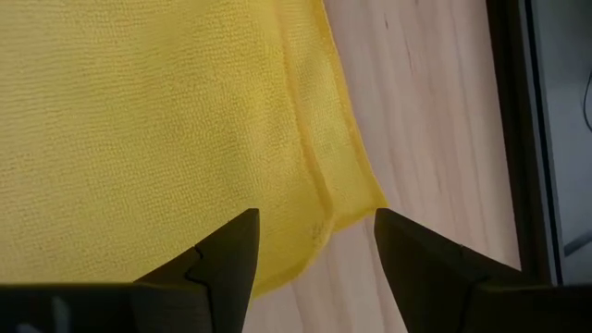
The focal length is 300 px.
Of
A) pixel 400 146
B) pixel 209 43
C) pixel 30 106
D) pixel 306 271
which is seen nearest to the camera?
pixel 30 106

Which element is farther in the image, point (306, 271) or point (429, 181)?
point (429, 181)

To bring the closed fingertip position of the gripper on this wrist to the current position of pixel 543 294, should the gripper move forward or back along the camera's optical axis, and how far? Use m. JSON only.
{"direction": "back", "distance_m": 0.065}

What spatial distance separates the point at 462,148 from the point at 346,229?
0.105 m

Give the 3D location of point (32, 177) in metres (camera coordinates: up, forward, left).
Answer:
(-0.004, 0.116, 0.102)

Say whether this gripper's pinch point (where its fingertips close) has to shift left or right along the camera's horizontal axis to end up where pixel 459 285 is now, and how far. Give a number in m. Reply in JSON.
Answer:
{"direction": "right", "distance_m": 0.024}

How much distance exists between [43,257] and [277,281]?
10.1 centimetres

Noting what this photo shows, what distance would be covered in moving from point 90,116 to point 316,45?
112 millimetres

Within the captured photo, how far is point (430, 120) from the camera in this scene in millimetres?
194

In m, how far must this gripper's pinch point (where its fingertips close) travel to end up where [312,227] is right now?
0.055

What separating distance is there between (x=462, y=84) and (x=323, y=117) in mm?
112

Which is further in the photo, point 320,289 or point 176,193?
point 320,289

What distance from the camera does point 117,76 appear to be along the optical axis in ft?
0.411

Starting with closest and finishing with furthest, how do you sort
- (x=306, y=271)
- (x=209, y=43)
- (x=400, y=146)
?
(x=209, y=43)
(x=306, y=271)
(x=400, y=146)

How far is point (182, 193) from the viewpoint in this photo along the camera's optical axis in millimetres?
137

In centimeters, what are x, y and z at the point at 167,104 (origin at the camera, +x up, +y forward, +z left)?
(2.8, 13.3, 5.6)

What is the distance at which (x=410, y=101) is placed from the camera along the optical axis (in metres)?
0.187

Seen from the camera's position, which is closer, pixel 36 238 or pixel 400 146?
pixel 36 238

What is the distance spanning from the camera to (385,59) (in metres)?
0.178

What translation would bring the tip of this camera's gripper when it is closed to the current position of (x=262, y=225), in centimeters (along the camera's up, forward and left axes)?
(-1.0, 4.2, 2.7)

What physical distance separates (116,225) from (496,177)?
246 mm

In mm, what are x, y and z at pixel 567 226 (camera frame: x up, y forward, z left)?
(-46, 235, -216)

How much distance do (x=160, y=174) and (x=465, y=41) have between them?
21.1 centimetres

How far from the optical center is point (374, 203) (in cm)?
17.9

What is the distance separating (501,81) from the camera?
8.51 inches

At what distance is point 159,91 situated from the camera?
0.433ft

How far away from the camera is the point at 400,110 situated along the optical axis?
0.185 meters
